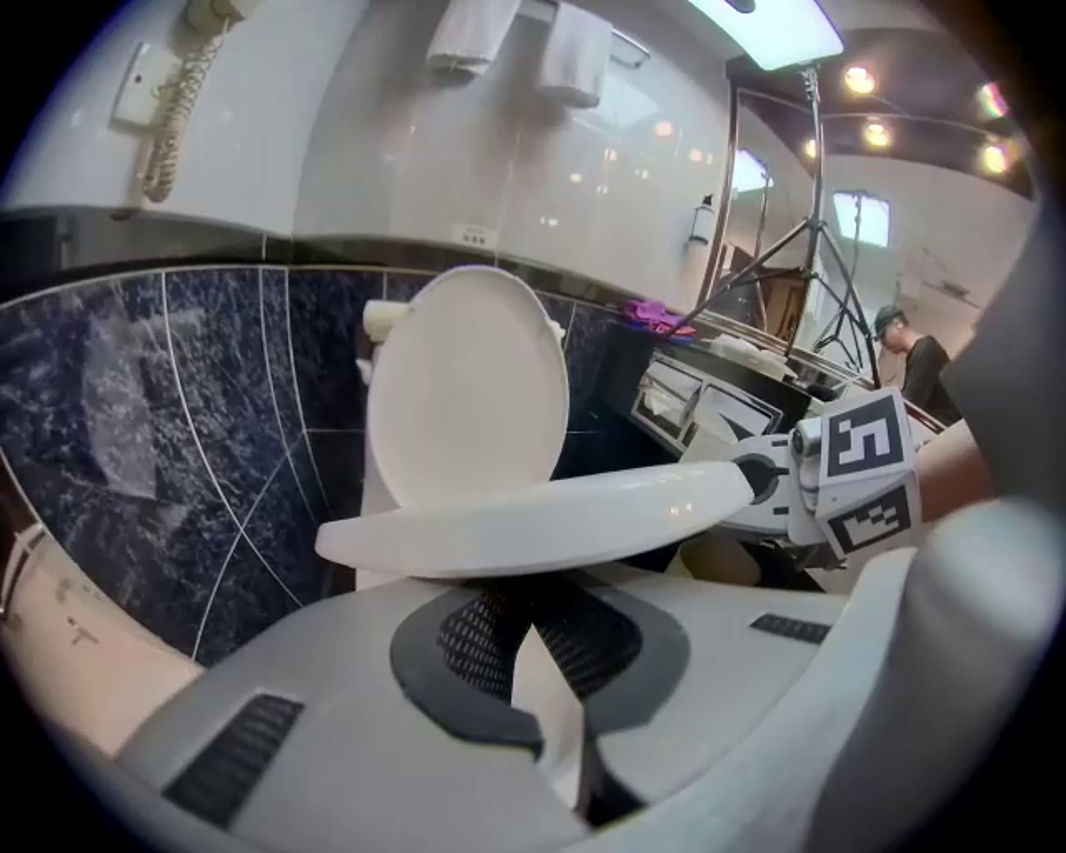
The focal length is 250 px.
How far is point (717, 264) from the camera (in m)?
0.673
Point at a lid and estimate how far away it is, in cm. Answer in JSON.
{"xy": [468, 407], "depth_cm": 42.7}
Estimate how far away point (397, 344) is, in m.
0.350
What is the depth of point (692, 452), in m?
0.454
